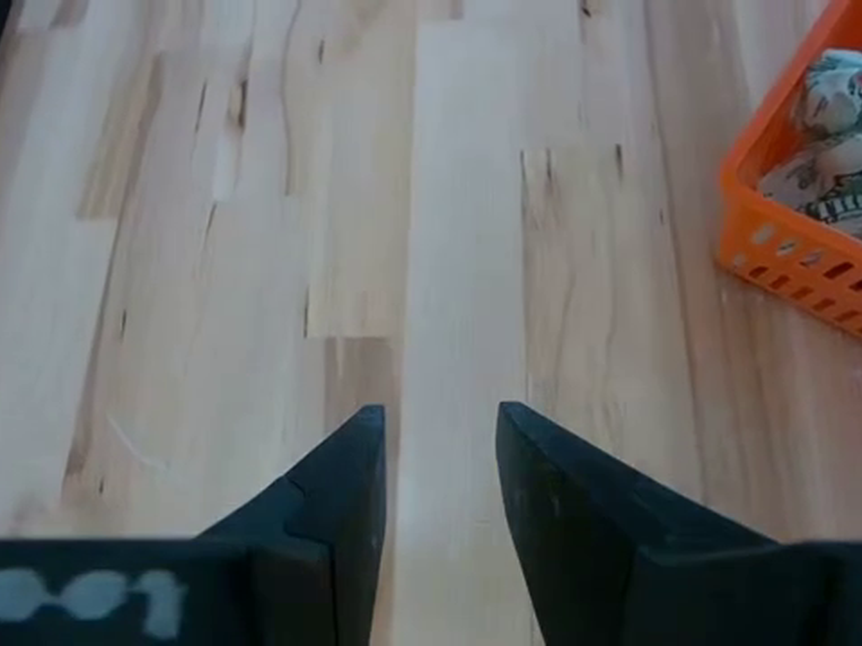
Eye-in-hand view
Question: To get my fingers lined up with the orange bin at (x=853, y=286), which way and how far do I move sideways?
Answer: 11.7 centimeters to the right.

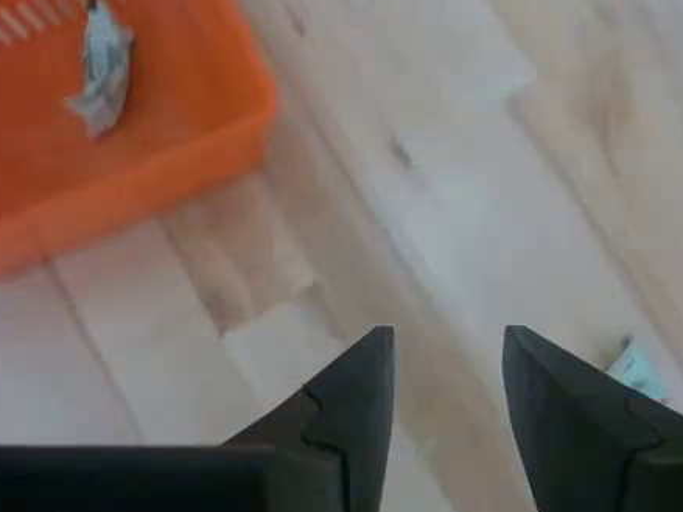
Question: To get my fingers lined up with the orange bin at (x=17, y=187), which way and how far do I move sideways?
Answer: 16.8 centimeters to the left.

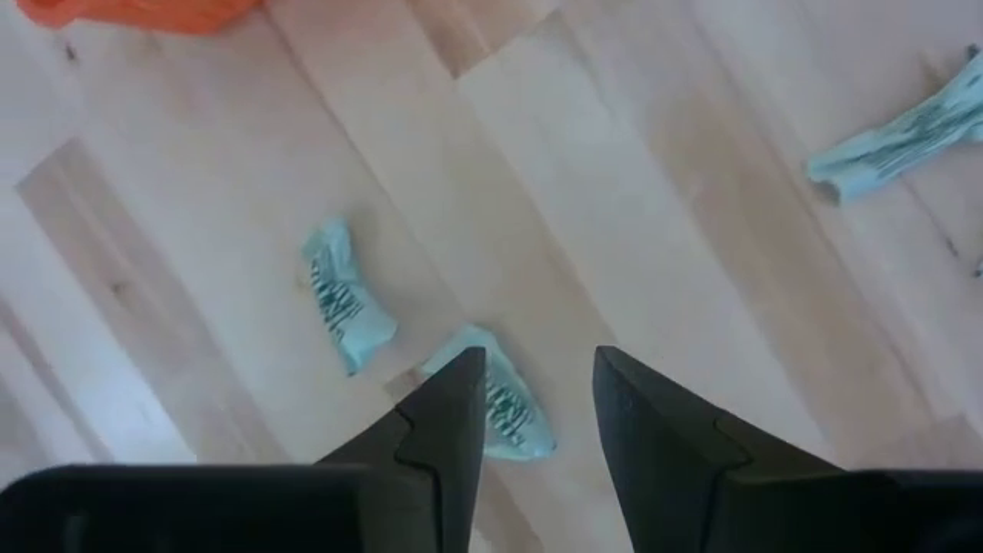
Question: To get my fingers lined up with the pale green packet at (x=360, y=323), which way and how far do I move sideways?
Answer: 6.2 centimeters to the left.

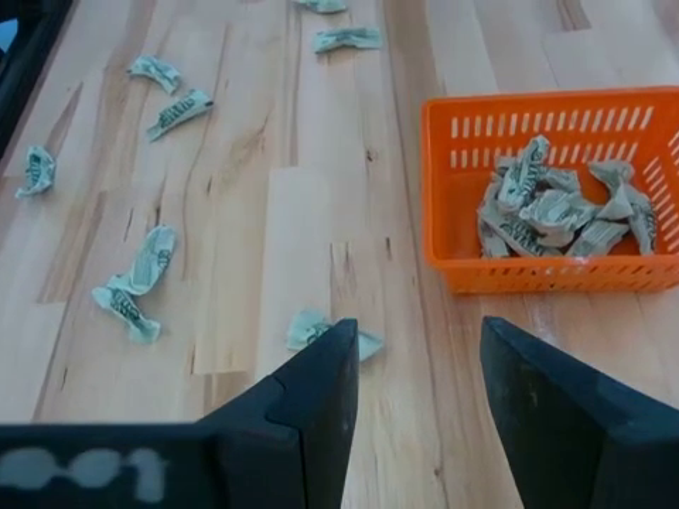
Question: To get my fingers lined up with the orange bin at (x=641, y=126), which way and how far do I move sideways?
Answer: 14.5 centimeters to the right.

